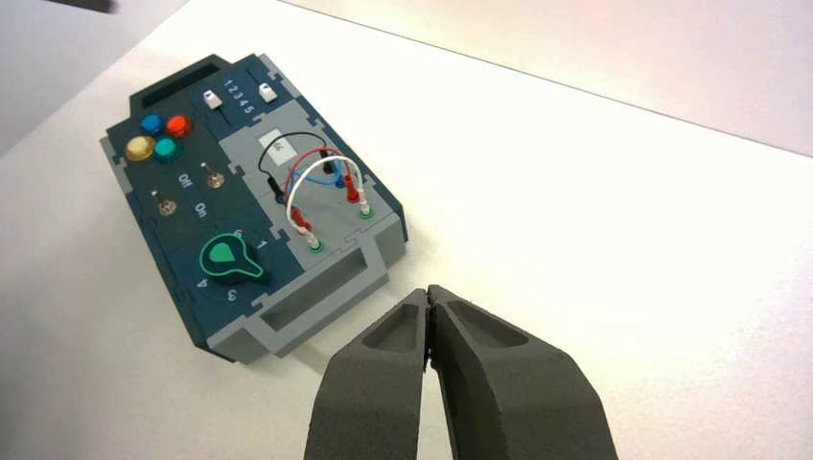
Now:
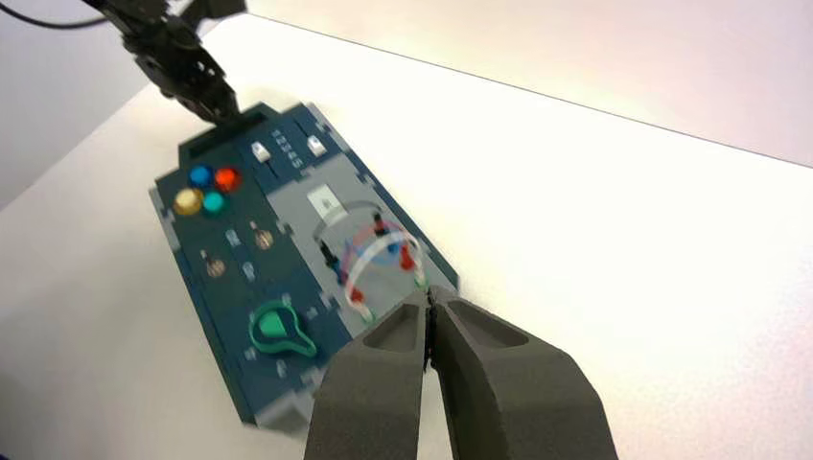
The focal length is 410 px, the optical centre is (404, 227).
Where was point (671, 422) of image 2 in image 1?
[665, 418]
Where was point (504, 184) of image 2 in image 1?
[493, 170]
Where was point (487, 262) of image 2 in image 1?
[475, 252]
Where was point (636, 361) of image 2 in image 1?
[629, 356]
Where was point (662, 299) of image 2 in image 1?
[656, 291]
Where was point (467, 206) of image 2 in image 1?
[454, 194]
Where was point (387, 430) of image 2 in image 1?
on the gripper
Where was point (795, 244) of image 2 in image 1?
[788, 233]
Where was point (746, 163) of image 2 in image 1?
[740, 150]
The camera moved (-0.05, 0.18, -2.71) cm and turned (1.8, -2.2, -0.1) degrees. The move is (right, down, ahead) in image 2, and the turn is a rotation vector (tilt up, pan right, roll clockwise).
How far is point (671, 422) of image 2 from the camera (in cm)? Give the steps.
Match in image 1: (665, 418)
Lens distortion: small
Corrected for the turn = (665, 418) rotated by (-1.8, 2.2, 0.1) degrees = (692, 440)
Shift in x = 692 - 671 = 21 px
Pixels from centre = 692 - 404 = 288 px
Depth = (focal length * move right - pixels from centre * move ahead) / shift = (410 * (-0.05) - 288 * (-2.71)) / 21 = (-20.5 - (-780.48)) / 21 = 759.98 / 21 = 36.2 cm
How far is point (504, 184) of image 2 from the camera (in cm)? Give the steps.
Match in image 1: (493, 170)
Lens distortion: small
Corrected for the turn = (493, 170) rotated by (-1.8, 2.2, 0.1) degrees = (509, 183)
Shift in x = 509 - 504 = 5 px, too small to triangulate
Depth by eye ≈ 51.8 cm
